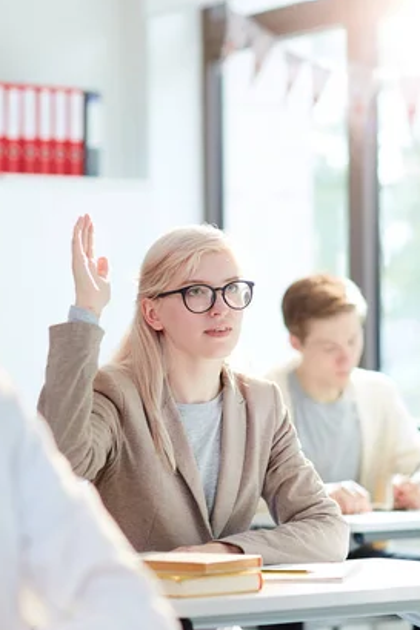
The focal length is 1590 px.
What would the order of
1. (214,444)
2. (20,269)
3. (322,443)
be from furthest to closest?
(20,269), (322,443), (214,444)

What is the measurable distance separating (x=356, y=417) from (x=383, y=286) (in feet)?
3.76

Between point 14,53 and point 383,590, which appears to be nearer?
point 383,590

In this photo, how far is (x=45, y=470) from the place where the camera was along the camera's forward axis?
1.55 metres

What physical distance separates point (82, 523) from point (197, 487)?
1.41 m

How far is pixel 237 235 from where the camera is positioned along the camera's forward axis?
20.1 ft

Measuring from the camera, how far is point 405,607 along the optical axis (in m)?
2.64

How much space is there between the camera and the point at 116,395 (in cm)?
296

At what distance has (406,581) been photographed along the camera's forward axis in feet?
8.64

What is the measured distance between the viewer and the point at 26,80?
19.3 ft

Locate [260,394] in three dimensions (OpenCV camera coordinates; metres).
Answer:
(0.10, 0.15, 3.09)

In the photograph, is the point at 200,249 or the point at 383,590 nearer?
the point at 383,590

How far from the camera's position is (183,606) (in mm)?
2312

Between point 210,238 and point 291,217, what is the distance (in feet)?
10.0

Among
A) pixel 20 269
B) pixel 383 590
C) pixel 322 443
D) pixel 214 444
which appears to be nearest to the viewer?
pixel 383 590

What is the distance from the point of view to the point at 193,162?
20.2 feet

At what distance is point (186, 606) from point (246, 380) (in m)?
0.87

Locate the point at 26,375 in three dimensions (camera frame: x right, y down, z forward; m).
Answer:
(-0.62, 0.20, 5.38)

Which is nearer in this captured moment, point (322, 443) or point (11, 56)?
point (322, 443)

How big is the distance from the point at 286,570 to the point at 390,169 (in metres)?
3.06

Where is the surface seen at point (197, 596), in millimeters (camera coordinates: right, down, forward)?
(-18, 422, 2378)

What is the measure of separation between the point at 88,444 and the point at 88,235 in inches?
14.9

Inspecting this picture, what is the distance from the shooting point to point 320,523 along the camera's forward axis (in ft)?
9.72
